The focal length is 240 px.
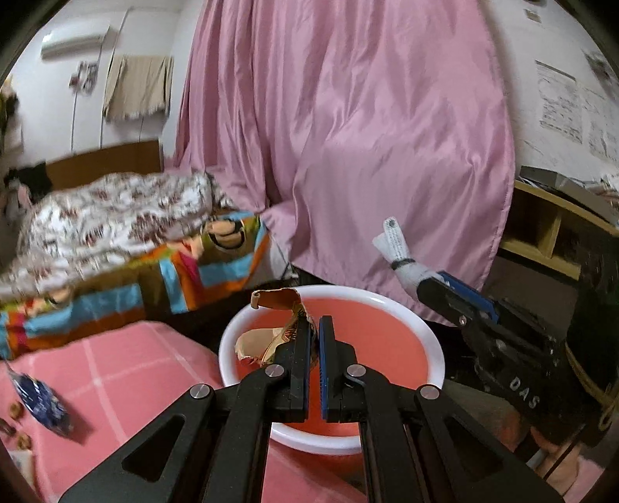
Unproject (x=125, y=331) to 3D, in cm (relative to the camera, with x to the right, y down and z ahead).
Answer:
(-24.5, 10.3, 23.4)

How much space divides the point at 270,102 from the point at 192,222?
2.368 feet

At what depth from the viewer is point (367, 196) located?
0.536 metres

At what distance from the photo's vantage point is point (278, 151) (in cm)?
103.0

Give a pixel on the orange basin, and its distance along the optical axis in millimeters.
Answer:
(435, 350), 260 millimeters

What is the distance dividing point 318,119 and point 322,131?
5.5 cm

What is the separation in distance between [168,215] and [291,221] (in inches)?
18.90

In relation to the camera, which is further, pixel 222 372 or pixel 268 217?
pixel 268 217

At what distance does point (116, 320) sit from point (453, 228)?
2.664ft

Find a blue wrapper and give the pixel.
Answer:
(41, 404)

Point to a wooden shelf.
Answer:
(556, 229)

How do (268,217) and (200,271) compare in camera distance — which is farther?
(268,217)

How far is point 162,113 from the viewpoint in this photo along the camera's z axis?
1.882m

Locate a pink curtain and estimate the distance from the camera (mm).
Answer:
(369, 135), 518 mm

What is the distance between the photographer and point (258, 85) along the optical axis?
1.030 meters

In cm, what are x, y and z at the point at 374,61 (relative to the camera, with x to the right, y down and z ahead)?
(19.4, -57.7, 53.6)

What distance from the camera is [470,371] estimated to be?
0.714 meters

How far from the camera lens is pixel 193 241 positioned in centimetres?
63.9

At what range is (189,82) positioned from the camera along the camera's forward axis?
131.4 cm

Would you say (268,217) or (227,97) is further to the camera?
(227,97)

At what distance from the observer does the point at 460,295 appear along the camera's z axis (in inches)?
5.29
